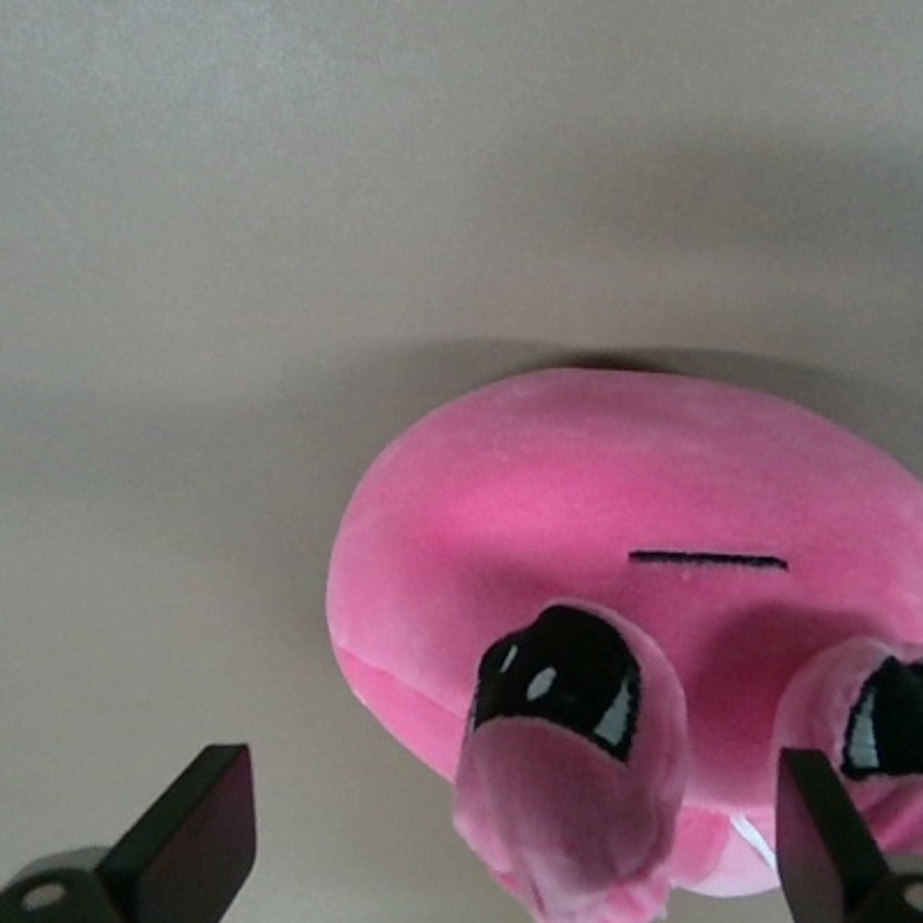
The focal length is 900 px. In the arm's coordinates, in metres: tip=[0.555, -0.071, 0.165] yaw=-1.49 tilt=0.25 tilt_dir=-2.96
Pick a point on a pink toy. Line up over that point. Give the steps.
Pink toy: at (618, 585)
Going straight down, the gripper lands at: (517, 744)
Error right in the picture ≈ 0.025 m
Error up in the picture ≈ 0.007 m
Picture right, in the arm's axes = (cos(yaw), sin(yaw)) = (cos(-1.49), sin(-1.49)) = (0.081, -0.997)
Picture up, in the arm's axes = (-sin(yaw), cos(yaw)) = (0.997, 0.081)
Move = error right × picture right + error up × picture up = 0.025 × (0.081, -0.997) + 0.007 × (0.997, 0.081) = (0.009, -0.024) m
Goal = tip + move = (0.555, -0.071) + (0.009, -0.024) = (0.564, -0.095) m
Length of the move = √(0.009² + (-0.024)²) = 0.026 m
Lined up already (within 0.02 m)? 0.026 ≥ 0.02, so no
